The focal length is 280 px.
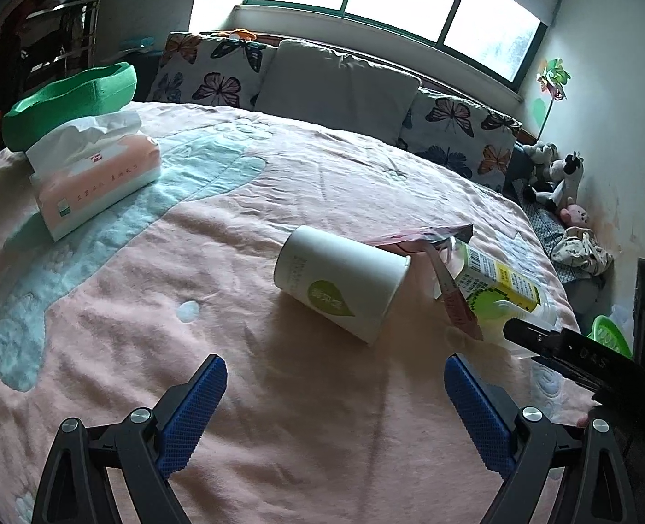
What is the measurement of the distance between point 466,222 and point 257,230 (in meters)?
0.303

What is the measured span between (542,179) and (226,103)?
1.497m

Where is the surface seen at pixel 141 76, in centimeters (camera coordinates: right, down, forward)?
(-86.9, -89.7, 92.8)

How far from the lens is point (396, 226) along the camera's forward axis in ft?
1.071

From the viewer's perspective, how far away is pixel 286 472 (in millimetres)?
134

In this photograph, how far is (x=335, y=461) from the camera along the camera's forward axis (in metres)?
0.145

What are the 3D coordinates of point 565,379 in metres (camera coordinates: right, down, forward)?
(0.295, 0.138, 0.227)

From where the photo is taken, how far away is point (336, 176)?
374mm

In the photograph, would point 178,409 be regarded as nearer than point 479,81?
Yes

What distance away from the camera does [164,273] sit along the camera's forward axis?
8.43 inches

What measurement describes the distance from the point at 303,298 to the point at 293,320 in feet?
0.082

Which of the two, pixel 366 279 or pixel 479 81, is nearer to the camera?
pixel 366 279

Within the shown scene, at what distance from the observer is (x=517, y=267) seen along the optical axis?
352mm

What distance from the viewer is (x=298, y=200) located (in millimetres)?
318

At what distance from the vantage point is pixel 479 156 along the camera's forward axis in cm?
102.2

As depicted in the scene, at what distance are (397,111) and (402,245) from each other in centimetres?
97.1

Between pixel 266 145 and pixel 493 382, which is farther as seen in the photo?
pixel 266 145

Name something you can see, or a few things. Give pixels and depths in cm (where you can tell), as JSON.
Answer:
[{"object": "white paper cup", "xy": [341, 283], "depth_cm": 17.9}, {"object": "green basin", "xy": [72, 98]}, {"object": "clear plastic bottle", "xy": [495, 283]}, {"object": "pink tissue pack", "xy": [95, 177]}, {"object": "pink bedspread", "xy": [242, 426], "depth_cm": 14.8}]
